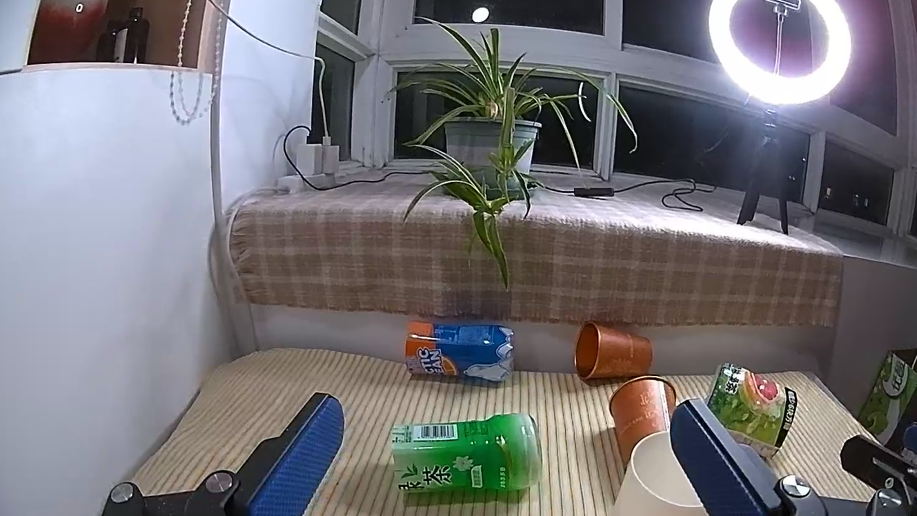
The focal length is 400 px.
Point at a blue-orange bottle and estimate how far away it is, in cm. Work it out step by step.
Position in the image: (460, 353)
Opposite edges: (404, 349), (513, 355)
Size in the image = sqrt((513 - 404)**2 + (355 - 349)**2) = 109 px
Real size ~ 12.5 cm
Distance = focal length * real size / size in the image = 400 * 12.5 / 109 = 45.9 cm
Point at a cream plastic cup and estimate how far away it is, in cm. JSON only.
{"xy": [653, 505], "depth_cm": 20.3}
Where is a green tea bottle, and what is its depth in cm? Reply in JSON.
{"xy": [466, 460], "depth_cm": 28.5}
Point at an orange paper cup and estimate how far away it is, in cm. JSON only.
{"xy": [638, 411], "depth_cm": 34.1}
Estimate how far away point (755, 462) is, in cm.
7.2
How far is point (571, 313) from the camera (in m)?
0.494
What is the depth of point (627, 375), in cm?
47.9
